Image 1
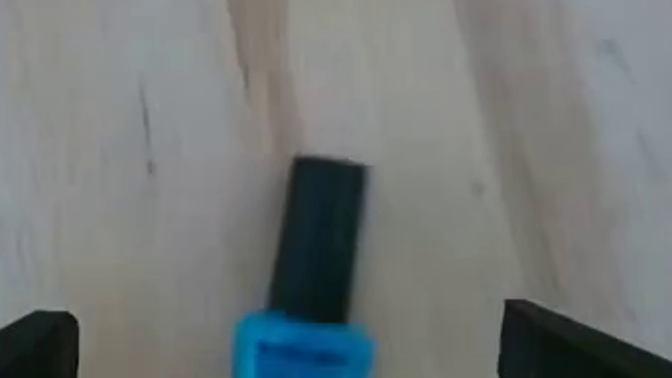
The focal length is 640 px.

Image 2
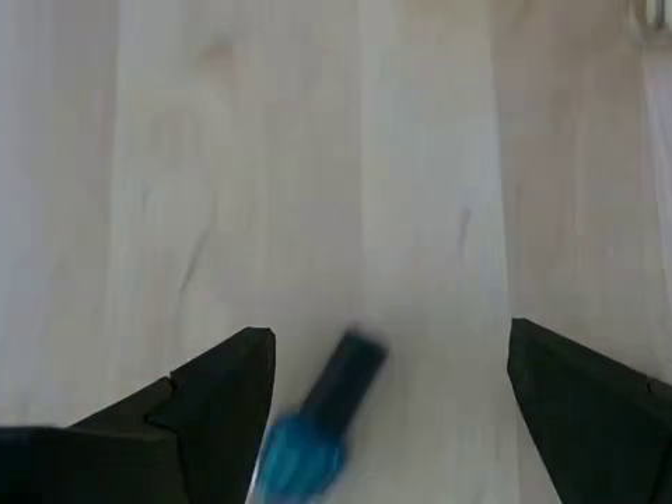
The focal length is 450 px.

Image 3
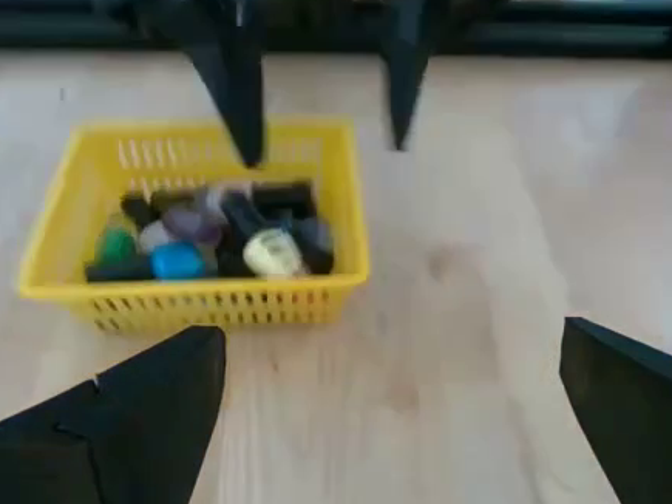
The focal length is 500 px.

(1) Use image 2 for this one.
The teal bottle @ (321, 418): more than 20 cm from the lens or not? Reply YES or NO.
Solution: NO
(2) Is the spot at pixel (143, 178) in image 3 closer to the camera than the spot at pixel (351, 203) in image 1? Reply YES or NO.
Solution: NO
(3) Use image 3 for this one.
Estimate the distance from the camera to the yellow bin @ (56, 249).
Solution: 23.0 cm
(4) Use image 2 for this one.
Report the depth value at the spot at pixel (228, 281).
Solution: 16.0 cm
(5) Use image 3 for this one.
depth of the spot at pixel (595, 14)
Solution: 43.8 cm
